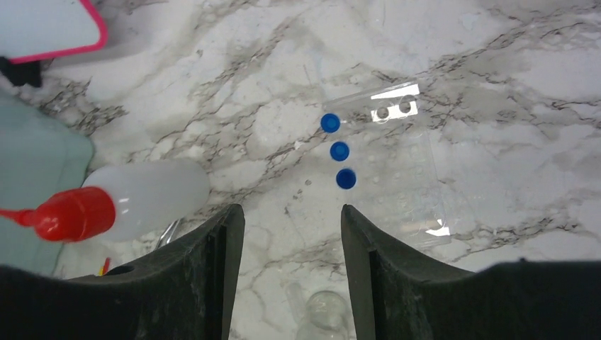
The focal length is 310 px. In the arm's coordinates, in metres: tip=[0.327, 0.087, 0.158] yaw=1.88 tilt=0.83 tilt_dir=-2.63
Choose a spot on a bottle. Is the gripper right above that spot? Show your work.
Bottle: at (132, 197)
Going straight down, the gripper lands at: (329, 182)
Error right in the picture ≈ -0.125 m
Error up in the picture ≈ -0.002 m
Picture right, in the arm's axes = (cos(yaw), sin(yaw)) = (cos(1.88), sin(1.88)) = (-0.304, 0.953)
Picture up, in the arm's axes = (-sin(yaw), cos(yaw)) = (-0.953, -0.304)
Move = error right * picture right + error up * picture up = -0.125 * (-0.304, 0.953) + (-0.002) * (-0.953, -0.304) = (0.040, -0.119) m
Goal = tip + move = (0.327, 0.087) + (0.040, -0.119) = (0.367, -0.032) m
Distance to move = sqrt(0.040^2 + (-0.119)^2) = 0.126 m
Lined up (within 0.02 m)? 0.126 >= 0.02, so no
